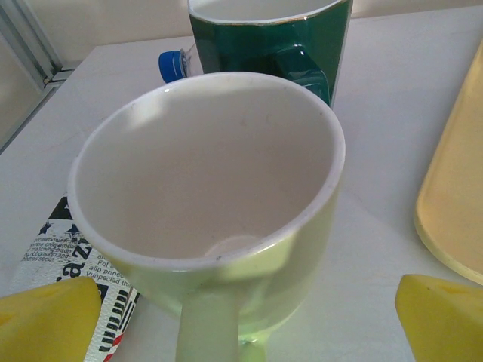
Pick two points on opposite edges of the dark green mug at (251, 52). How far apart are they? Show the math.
True size ≈ 7.3 cm
Opposite edges: (198, 52), (343, 52)
Size in pixels = 343 - 198 = 145 px
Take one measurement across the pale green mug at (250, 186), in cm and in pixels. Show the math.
True size ≈ 7.2 cm
Opposite edges: (126, 278), (338, 122)
Size in pixels = √((338 - 126)² + (278 - 122)²) = 263 px
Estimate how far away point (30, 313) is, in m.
0.069
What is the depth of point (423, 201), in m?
0.174
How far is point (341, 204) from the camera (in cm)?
19.2
